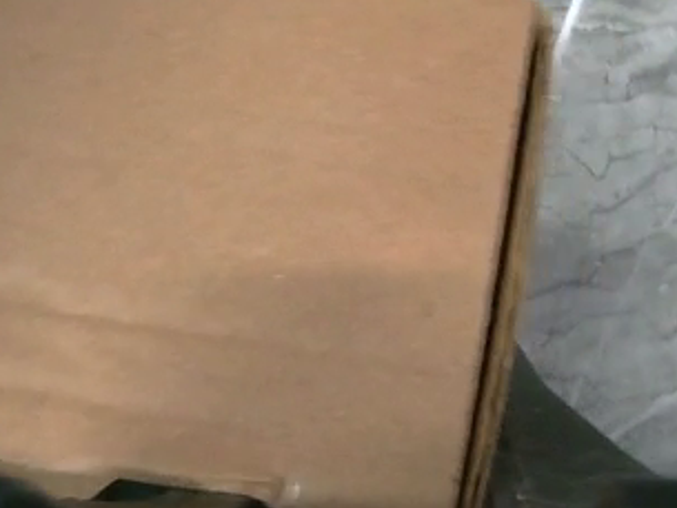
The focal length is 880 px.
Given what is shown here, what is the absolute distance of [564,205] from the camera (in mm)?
187

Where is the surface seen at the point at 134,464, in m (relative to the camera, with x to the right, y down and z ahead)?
(-0.017, 0.018, 0.076)

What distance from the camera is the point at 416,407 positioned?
0.08 meters

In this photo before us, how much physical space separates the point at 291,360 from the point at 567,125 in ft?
0.43

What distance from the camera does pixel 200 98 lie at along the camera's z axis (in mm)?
89

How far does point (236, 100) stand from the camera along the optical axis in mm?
89

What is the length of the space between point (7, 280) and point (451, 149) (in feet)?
0.14

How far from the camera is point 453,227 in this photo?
83mm

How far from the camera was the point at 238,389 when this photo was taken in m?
0.08

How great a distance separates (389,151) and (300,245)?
13mm

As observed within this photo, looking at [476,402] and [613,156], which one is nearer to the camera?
[476,402]

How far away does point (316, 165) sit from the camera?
8.6cm

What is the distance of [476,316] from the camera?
79 millimetres

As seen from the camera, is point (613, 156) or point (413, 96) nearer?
point (413, 96)

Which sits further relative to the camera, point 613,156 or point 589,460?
point 613,156

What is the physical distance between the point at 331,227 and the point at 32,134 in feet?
0.10

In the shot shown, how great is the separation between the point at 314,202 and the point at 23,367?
2.9 cm

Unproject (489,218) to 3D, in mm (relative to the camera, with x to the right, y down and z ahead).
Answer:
(15, -3, 83)

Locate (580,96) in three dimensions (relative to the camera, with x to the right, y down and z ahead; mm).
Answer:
(54, -36, 191)

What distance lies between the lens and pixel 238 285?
81 millimetres

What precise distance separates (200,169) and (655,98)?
0.14 meters
